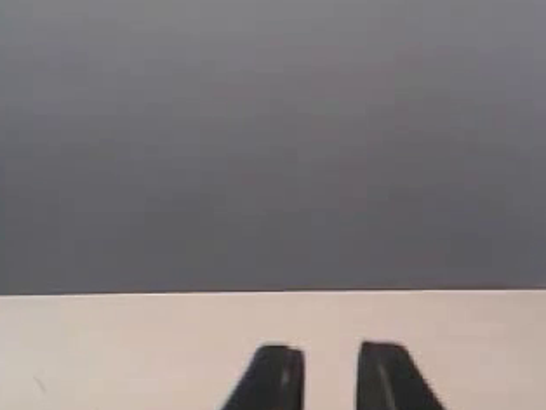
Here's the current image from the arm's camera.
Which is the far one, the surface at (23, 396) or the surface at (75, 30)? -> The surface at (75, 30).
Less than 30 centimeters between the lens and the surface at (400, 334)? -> Nope.
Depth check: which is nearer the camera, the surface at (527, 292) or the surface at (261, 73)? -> The surface at (527, 292).
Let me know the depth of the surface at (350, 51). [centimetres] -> 89.8 centimeters.
